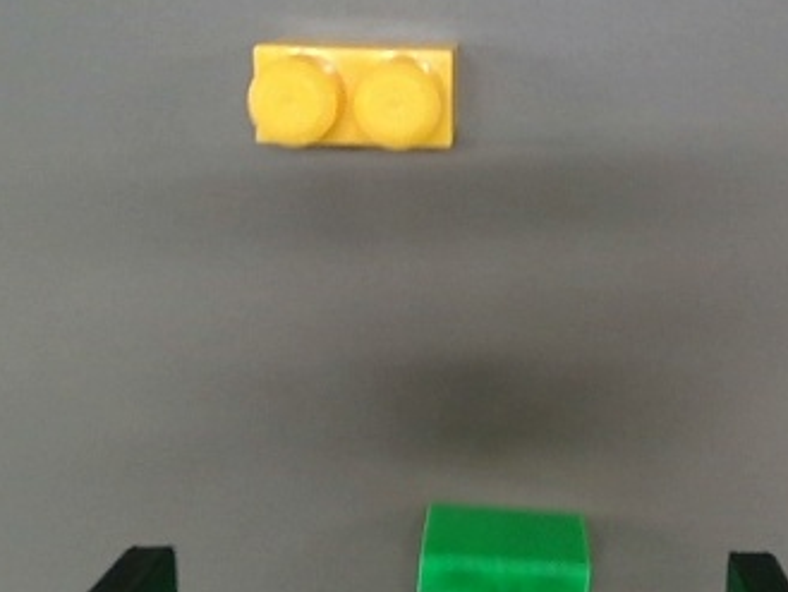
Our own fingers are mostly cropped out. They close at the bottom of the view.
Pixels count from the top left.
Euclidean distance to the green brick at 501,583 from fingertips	184 millimetres.
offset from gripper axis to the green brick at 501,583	5 millimetres to the right; 84 millimetres down.
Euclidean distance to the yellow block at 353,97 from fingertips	165 millimetres.
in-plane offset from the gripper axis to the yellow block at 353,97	40 millimetres to the left; 89 millimetres up.
